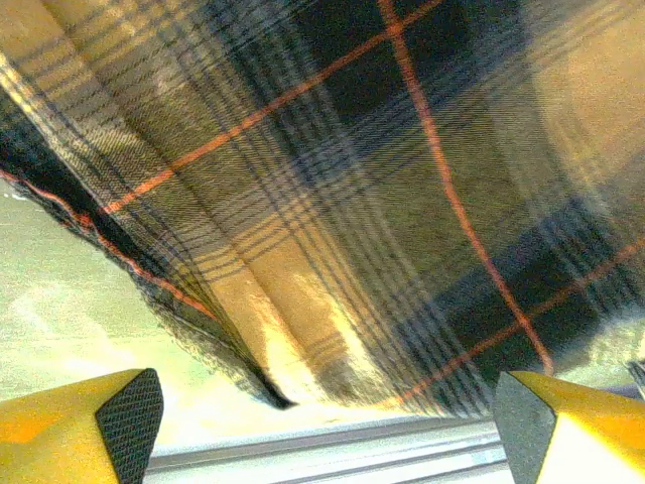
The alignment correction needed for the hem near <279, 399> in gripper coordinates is 17 mm left and 47 mm down.
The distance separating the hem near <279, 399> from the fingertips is 57 mm.
